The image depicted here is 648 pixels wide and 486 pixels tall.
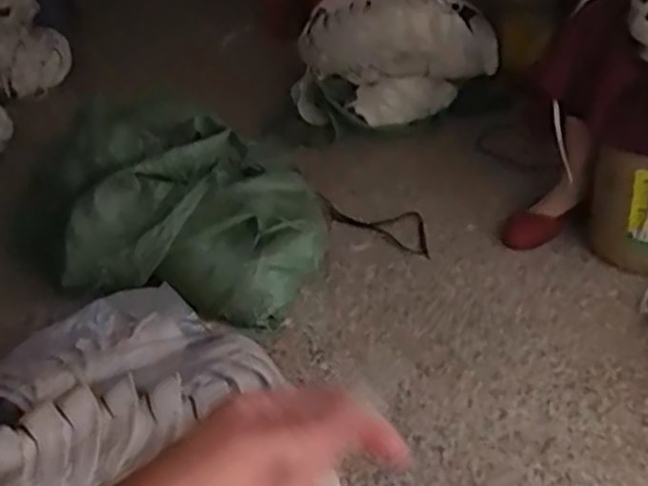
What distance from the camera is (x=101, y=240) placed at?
116.4 centimetres

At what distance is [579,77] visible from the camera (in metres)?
1.224

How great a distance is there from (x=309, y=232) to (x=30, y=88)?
2.841 ft

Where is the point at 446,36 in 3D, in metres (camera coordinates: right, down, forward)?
(0.276, -0.466, 1.722)

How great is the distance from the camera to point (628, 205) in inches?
48.93

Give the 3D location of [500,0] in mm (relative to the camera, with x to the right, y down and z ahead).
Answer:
(450, -619, 1950)

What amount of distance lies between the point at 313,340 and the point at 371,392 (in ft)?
0.470

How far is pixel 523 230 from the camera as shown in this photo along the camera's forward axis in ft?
4.575

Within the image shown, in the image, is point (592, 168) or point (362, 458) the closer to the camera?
point (362, 458)

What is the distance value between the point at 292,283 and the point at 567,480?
1.577 ft

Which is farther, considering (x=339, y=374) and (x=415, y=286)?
(x=415, y=286)

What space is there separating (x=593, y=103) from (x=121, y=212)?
763 mm

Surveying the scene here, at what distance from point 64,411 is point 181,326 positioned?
282 mm

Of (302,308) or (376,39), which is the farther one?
(376,39)

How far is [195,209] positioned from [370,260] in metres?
0.358

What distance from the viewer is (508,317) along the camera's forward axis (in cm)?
123.9

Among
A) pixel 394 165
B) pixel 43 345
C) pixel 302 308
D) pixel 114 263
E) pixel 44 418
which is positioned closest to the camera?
pixel 44 418

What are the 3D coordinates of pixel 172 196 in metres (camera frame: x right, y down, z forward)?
(-0.231, -0.070, 1.148)

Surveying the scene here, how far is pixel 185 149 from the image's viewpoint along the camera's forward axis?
119.5 centimetres

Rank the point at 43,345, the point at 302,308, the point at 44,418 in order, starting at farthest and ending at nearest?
1. the point at 302,308
2. the point at 43,345
3. the point at 44,418

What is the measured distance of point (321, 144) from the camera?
168.3 centimetres

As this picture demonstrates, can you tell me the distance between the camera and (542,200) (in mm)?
1413

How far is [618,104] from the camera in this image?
1.198m
